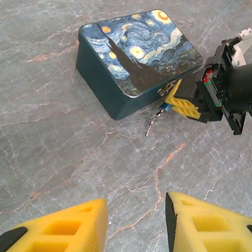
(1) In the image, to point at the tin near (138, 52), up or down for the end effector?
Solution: up
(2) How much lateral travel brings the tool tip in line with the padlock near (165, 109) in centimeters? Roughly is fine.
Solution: right: 4
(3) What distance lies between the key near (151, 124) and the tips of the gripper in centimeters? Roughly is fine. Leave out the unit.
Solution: 26
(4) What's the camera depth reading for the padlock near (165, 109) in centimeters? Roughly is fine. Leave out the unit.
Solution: 31
